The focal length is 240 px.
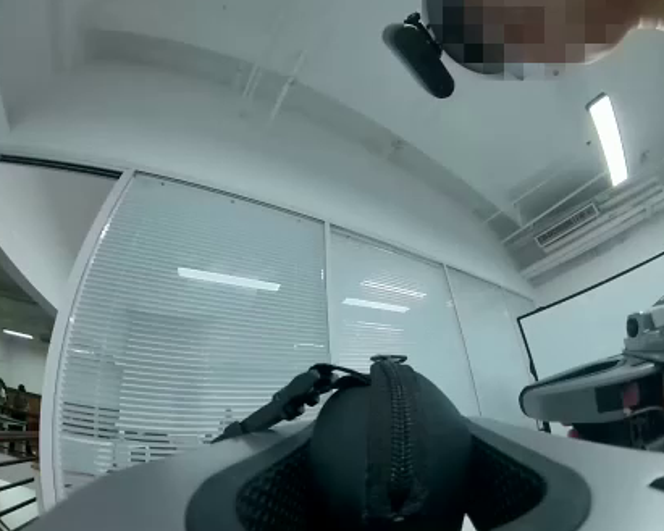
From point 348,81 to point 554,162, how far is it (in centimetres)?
235.7

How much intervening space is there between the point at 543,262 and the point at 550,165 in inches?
54.99

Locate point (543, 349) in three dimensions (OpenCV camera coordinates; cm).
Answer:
(129.1, 49.1, 107.7)

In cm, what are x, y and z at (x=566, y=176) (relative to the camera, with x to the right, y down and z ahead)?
(272.2, -123.8, 207.8)

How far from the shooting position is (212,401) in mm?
802

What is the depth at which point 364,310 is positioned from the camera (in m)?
1.333

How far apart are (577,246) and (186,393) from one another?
3994mm

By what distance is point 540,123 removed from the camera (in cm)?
167.5

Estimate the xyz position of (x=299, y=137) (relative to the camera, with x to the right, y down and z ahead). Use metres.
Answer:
(-0.274, -0.984, 1.864)

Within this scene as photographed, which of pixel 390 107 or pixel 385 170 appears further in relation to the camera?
pixel 385 170

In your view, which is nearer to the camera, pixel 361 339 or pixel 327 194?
pixel 361 339

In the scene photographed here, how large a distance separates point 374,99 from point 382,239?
1.136 metres

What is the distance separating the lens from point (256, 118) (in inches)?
68.49

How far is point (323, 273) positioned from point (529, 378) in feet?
7.790

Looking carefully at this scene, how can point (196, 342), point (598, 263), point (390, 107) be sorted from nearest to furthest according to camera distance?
point (196, 342) < point (390, 107) < point (598, 263)

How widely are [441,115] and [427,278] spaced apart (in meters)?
1.418

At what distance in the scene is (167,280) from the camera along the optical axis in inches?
37.74

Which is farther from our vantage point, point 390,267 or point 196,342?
point 390,267

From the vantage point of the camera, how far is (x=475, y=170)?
2.257 meters

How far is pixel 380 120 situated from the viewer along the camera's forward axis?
191.3 cm

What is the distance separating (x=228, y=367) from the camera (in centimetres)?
89.5

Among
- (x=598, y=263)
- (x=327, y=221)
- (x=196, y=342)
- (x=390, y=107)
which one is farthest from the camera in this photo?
(x=598, y=263)

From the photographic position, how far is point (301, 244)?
4.470 ft
